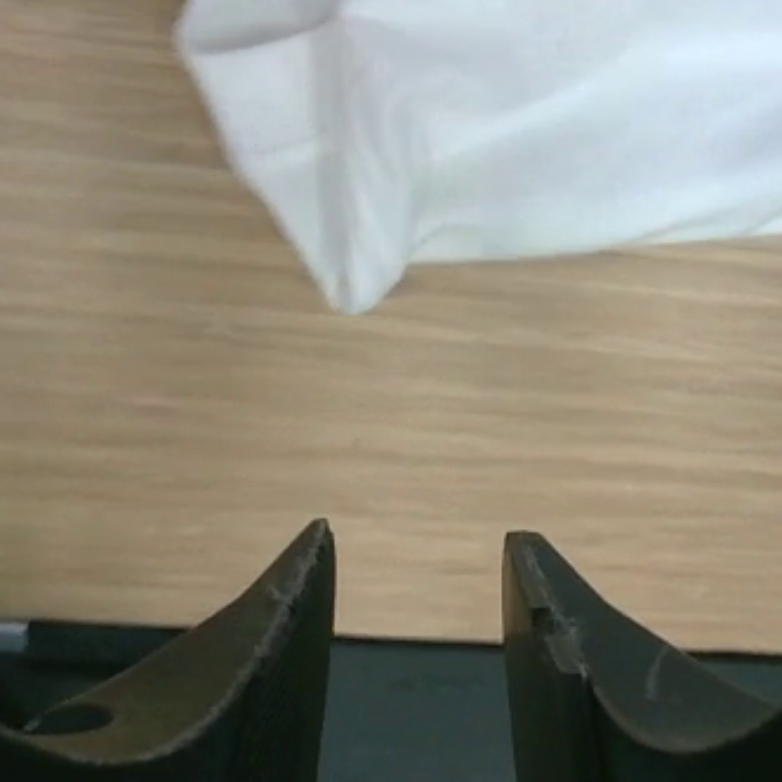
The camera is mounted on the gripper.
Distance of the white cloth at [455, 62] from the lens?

22.0 centimetres

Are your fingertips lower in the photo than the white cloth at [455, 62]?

yes

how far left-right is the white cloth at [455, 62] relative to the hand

0.7 centimetres right

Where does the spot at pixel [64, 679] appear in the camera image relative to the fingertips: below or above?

below

